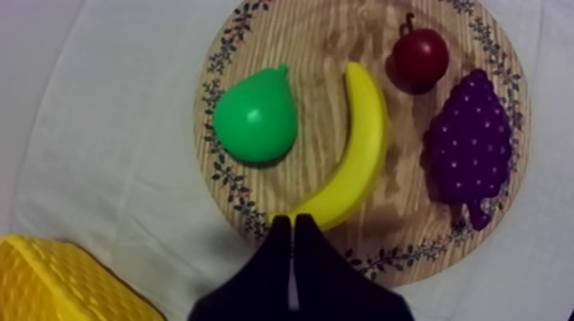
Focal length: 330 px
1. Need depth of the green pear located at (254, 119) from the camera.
24.6 cm or so.
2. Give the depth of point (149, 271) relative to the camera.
It's about 32.8 cm away.
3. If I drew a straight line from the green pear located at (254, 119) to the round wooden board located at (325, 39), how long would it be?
Close to 12.0 cm.
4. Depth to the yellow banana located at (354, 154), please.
It's about 26.0 cm away.
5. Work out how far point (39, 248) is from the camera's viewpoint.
25.0 cm.
